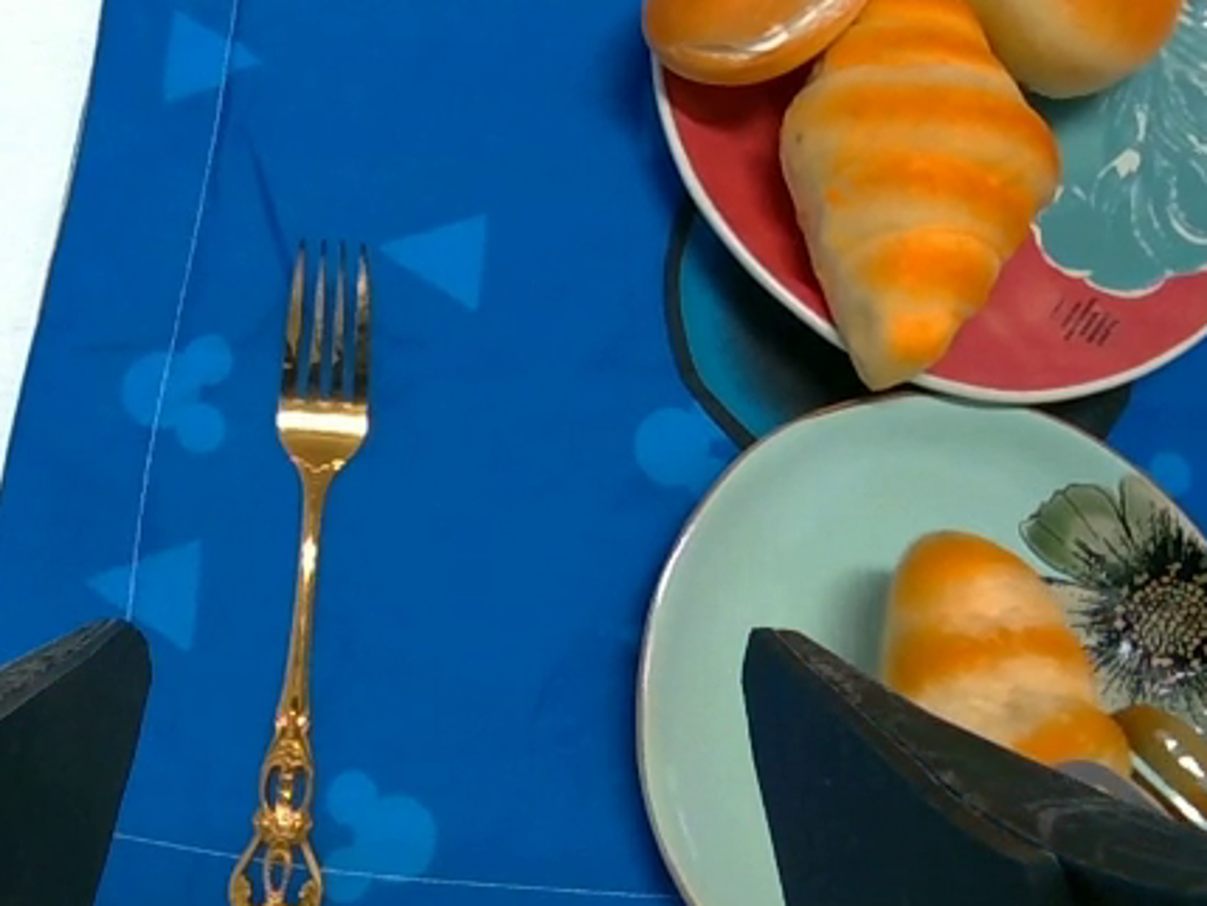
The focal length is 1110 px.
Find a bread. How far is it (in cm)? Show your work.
Position in the image: (915, 150)
Opposite edges: (794, 105), (1021, 240)
Apparent span = sqrt((1021 - 794)^2 + (240 - 105)^2) = 264 px
Real span: about 7.8 cm
Distance from the camera = focal length * real span / apparent span = 1110 * 7.8 / 264 = 32.8 cm
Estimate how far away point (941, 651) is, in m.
0.282
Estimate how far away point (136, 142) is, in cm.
35.0
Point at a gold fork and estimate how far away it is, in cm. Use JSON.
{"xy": [322, 415], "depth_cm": 33.5}
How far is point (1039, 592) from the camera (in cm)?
29.1
